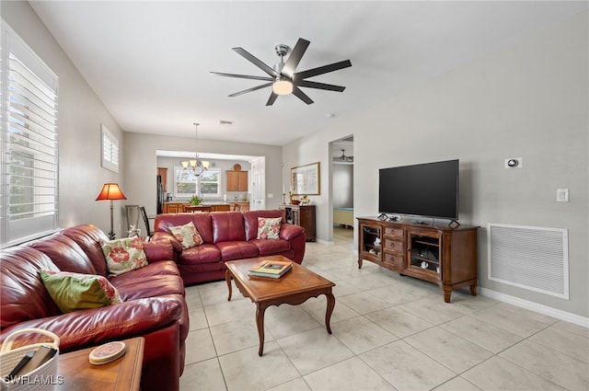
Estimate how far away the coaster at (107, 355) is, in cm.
95.5
